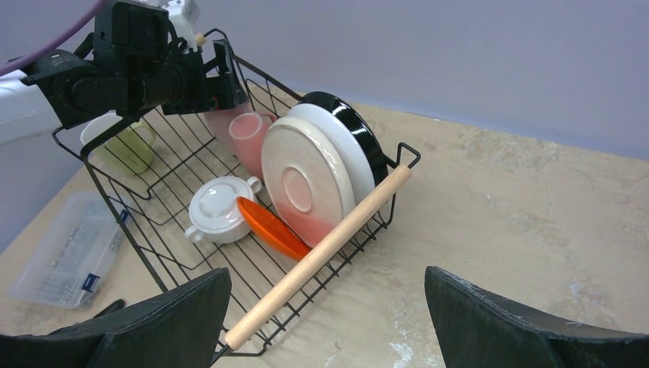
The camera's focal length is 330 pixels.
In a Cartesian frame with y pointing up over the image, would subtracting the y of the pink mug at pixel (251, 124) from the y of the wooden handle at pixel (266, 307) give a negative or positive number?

negative

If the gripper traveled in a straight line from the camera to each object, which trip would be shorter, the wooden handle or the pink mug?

the wooden handle

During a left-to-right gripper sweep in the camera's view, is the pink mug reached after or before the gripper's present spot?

before

